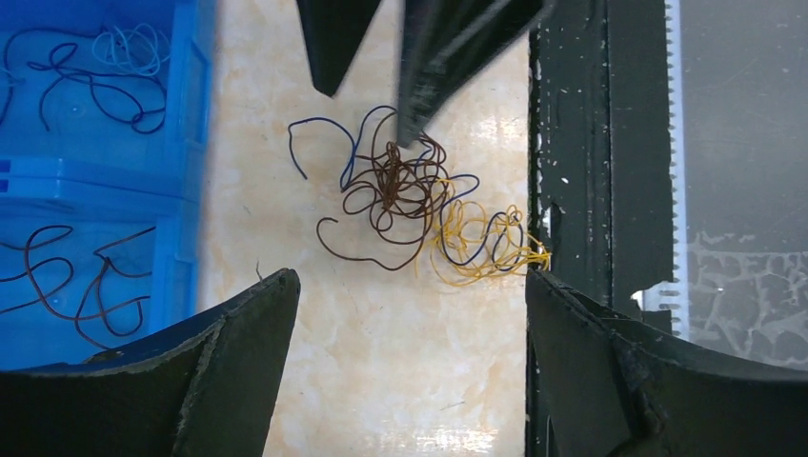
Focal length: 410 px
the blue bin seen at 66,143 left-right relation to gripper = left
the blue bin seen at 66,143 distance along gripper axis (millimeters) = 179
